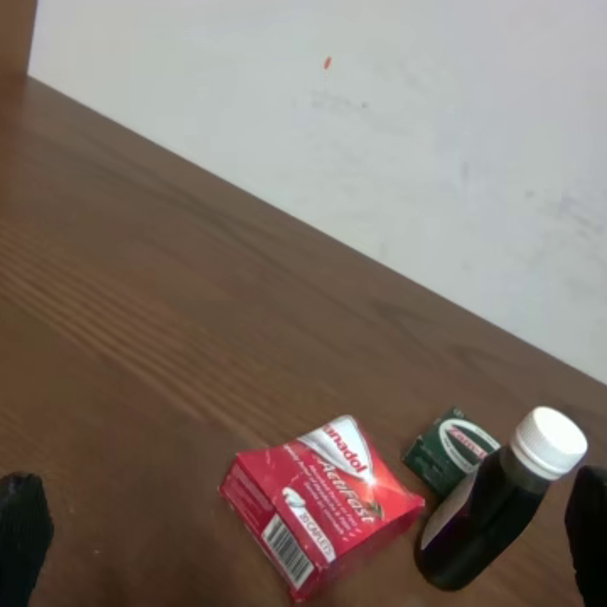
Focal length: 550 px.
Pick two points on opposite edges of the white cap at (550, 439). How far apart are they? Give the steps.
Physical size ≈ 3.3 cm
Opposite edges: (525, 466), (570, 420)
Size in pixels = √((570 − 525)² + (466 − 420)²) = 64 px
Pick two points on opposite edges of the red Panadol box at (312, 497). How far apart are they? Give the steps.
Physical size ≈ 8.2 cm
Opposite edges: (256, 537), (377, 453)
Size in pixels = √((377 − 256)² + (537 − 453)²) = 147 px
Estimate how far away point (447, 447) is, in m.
0.359
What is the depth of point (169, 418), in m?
0.326
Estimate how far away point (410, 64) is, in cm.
54.1
